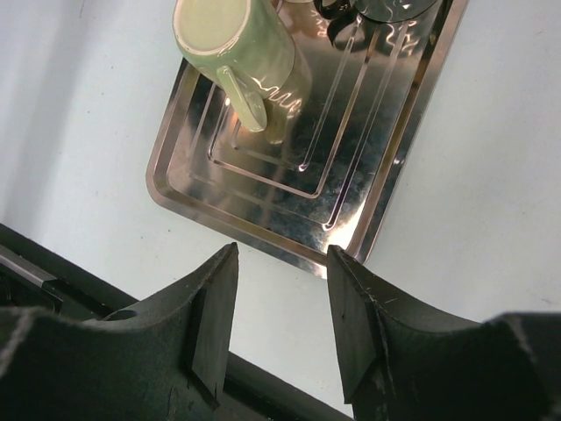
Need the left-right offset of the mug near [237, 41] wrt the fingertips. Round it.
=> Left by 4 cm
How far left or right should I steer the arm to line up with the handle near [248, 104]? Round it.
=> Left by 3 cm
Forward distance along the approach axis, fingertips to the mug near [237, 41]? Round it.
=> 19 cm
